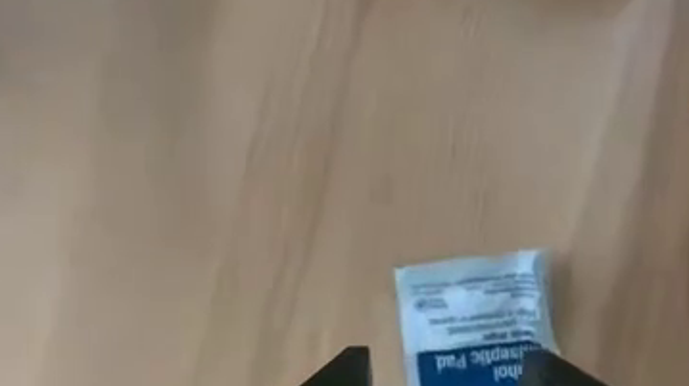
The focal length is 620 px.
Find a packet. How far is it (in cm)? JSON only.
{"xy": [475, 300], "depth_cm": 16.3}
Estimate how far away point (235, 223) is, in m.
0.171
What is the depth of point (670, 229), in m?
0.155
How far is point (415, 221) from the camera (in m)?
0.164
